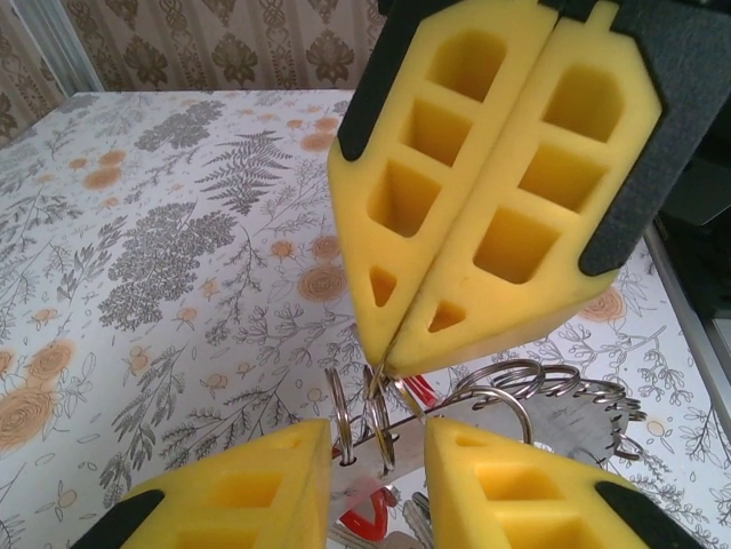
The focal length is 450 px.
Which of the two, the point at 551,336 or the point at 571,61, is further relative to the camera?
the point at 551,336

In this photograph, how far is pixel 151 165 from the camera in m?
0.49

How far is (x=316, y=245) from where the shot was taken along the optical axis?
38.3 cm

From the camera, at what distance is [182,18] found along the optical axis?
0.61m

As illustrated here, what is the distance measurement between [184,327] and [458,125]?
0.30 metres

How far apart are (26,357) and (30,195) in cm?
23.5

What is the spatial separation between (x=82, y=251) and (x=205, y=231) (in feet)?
0.36

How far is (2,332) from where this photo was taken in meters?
0.34

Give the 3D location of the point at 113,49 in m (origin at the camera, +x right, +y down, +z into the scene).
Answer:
(-0.382, -0.336, 0.657)

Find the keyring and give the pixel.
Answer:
(388, 450)

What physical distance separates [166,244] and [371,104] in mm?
369

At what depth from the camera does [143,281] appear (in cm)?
36.5

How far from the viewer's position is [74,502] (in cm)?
24.7

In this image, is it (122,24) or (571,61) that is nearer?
(571,61)

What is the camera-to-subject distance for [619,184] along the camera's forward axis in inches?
2.60

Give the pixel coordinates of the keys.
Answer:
[363, 520]

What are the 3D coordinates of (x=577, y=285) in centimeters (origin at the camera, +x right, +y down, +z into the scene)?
(3.2, 0.2, 6.8)

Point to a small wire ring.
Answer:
(377, 403)

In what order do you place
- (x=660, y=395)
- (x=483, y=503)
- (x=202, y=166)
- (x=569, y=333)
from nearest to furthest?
(x=483, y=503) → (x=660, y=395) → (x=569, y=333) → (x=202, y=166)

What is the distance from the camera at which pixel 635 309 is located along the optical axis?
31.3cm
